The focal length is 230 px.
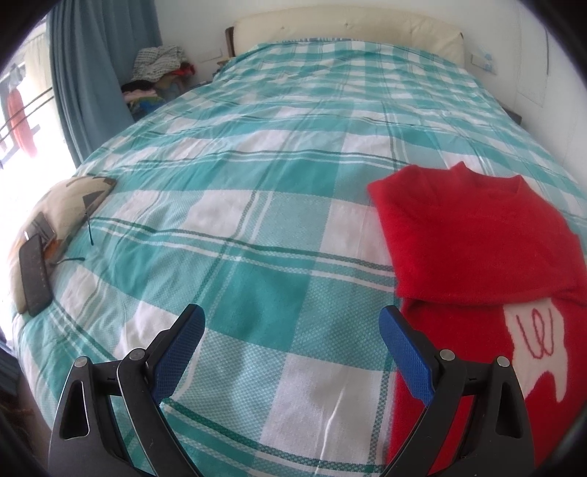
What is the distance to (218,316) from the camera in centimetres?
17.7

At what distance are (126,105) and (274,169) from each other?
1743 mm

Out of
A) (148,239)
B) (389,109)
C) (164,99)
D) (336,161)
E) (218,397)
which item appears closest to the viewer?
(218,397)

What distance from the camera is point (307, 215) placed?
0.242m

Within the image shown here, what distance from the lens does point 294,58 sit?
987 millimetres

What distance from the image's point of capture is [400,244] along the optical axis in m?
0.184

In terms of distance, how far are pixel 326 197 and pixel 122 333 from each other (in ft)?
0.891

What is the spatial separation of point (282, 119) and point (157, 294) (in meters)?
0.399

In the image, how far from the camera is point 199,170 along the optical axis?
0.333 meters

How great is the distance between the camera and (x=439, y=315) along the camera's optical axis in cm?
14.8

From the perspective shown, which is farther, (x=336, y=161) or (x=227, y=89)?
(x=227, y=89)

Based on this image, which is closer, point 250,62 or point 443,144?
point 443,144

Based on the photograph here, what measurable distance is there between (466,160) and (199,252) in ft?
1.408

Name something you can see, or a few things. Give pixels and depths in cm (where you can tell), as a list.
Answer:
- red sweater (473, 235): 19.1 cm
- cushion (70, 205)
- dark remote (35, 279)
- teal-checked bedspread (256, 235): 23.3 cm

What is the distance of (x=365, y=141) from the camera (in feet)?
1.058

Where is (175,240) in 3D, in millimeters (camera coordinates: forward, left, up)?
(244, 137, 4)

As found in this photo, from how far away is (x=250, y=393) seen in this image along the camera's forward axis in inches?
5.28

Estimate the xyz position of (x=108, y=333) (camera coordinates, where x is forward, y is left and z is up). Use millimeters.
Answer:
(172, 198, -97)
